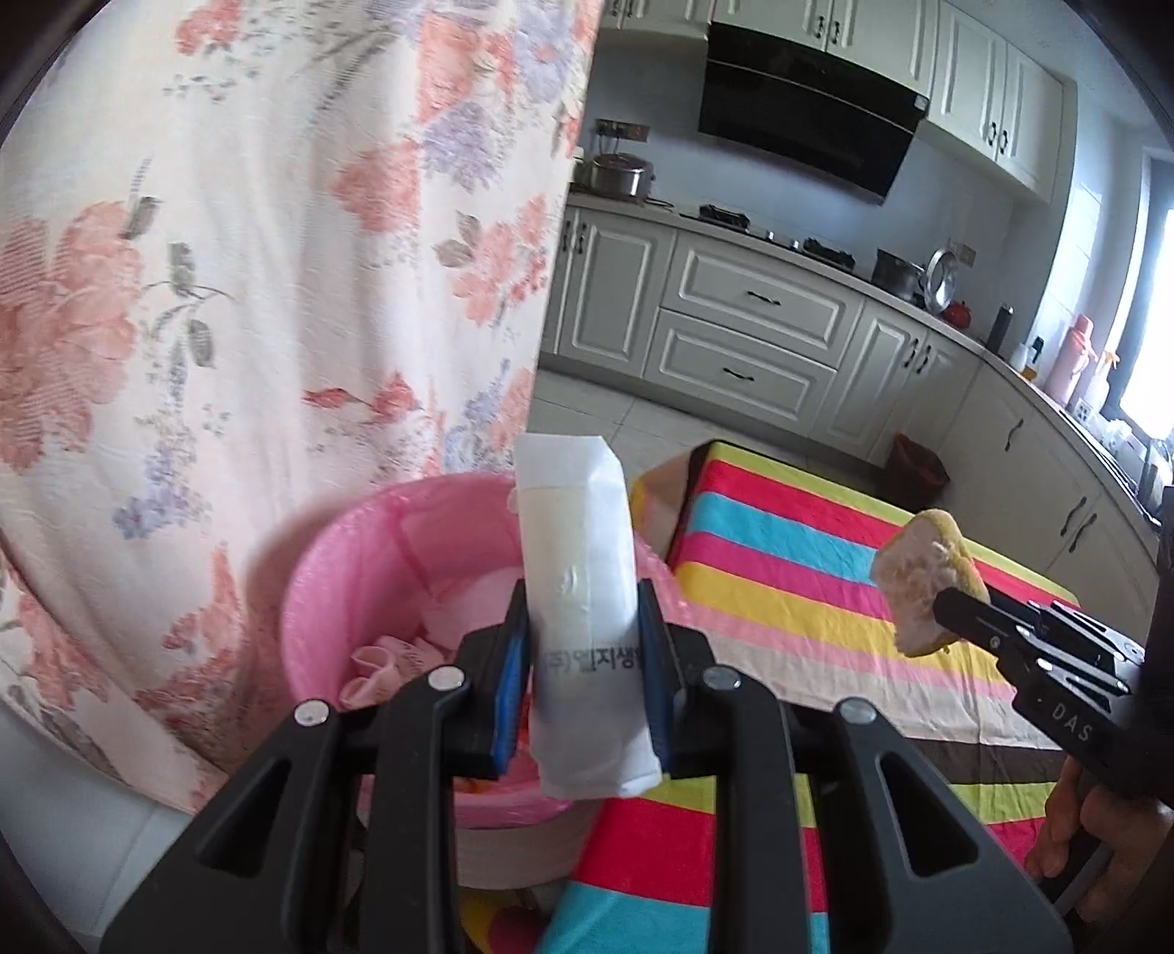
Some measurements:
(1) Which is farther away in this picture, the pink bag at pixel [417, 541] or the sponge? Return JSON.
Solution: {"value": "pink bag"}
